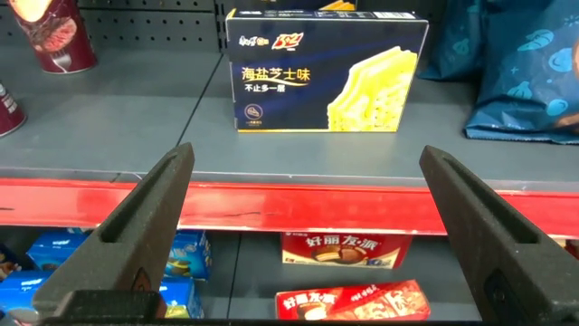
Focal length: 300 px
distance the dark blue box near [321, 72] and the surface at [381, 60] The distance is about 5.0 cm.
distance the surface at [316, 259] and the surface at [304, 240] The distance is about 6.1 cm.
distance the surface at [314, 266] and the surface at [233, 217] The distance is about 41.3 cm.
distance the surface at [25, 74] and the surface at [411, 174] The distance is about 47.4 cm.
The surface at [25, 74] and the surface at [381, 60]: which is further from the camera? The surface at [25, 74], by depth.
Find which of the surface at [314, 266] and the dark blue box near [321, 72] lies farther from the camera. The surface at [314, 266] is the more distant one.
